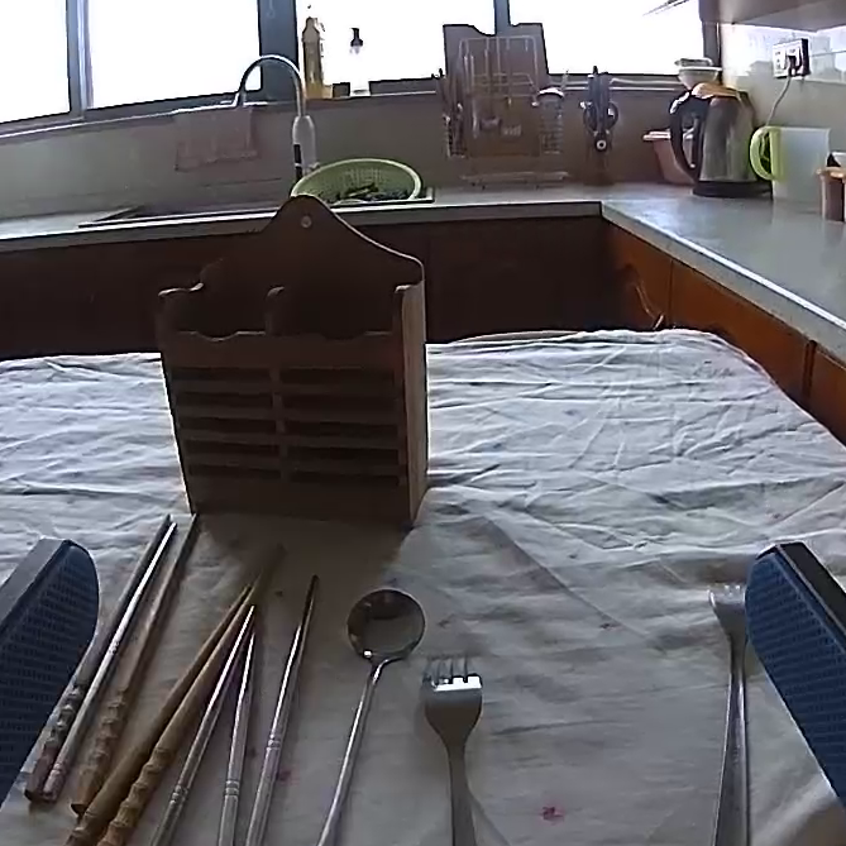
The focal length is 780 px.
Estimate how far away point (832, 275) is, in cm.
78.1
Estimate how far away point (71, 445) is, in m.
0.56
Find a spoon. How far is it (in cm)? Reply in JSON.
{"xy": [357, 741], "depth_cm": 26.8}
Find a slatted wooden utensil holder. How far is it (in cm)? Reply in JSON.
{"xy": [295, 387], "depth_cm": 42.9}
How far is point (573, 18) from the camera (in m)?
2.18
